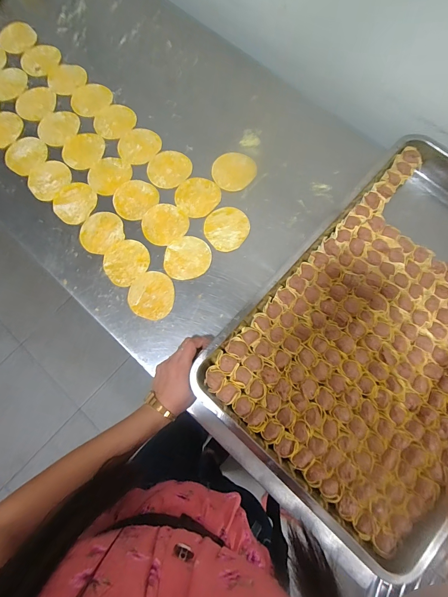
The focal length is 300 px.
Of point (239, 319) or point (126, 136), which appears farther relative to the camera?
point (126, 136)

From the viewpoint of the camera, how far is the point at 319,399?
0.444 m

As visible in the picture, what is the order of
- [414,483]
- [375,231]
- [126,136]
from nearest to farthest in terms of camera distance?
[414,483] → [375,231] → [126,136]

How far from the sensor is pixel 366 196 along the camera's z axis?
51.3 centimetres

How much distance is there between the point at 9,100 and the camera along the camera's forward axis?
0.600 metres

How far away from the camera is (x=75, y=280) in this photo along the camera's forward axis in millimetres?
527

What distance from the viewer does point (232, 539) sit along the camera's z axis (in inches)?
13.26

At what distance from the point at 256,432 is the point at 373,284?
298 millimetres

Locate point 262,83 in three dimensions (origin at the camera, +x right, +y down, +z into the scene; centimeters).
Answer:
(8.0, -45.1, 62.0)

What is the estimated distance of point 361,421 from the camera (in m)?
0.436

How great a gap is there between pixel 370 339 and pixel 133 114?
61.5 centimetres

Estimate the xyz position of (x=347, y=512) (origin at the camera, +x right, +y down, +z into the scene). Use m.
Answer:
(0.168, 0.292, 0.404)

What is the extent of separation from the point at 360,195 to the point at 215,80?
0.392 meters

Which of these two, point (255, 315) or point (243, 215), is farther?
point (243, 215)

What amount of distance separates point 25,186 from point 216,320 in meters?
0.454

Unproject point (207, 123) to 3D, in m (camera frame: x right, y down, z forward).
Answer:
(-0.033, -0.352, 0.594)

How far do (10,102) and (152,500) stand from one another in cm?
77.1

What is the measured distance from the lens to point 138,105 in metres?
0.602

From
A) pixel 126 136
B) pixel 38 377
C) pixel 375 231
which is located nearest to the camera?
pixel 375 231

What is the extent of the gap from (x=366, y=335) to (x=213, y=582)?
371 mm

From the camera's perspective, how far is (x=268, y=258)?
1.683 feet

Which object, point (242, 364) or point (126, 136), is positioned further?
point (126, 136)

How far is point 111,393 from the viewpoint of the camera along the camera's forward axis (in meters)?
1.262
